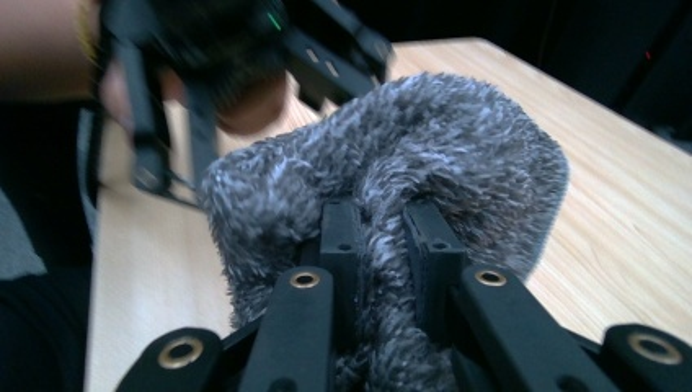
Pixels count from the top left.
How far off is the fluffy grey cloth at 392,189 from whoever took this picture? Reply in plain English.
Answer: 9.3 cm or so.
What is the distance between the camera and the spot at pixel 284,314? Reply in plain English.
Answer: Looks like 6.1 cm.
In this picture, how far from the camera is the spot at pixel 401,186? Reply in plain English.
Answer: Looks like 9.3 cm.
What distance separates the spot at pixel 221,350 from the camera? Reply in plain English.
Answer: It's roughly 5.9 cm from the lens.
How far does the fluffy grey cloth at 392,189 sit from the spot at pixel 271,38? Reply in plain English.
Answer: Straight line: 9.0 cm.
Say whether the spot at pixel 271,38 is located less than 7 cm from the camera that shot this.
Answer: nope
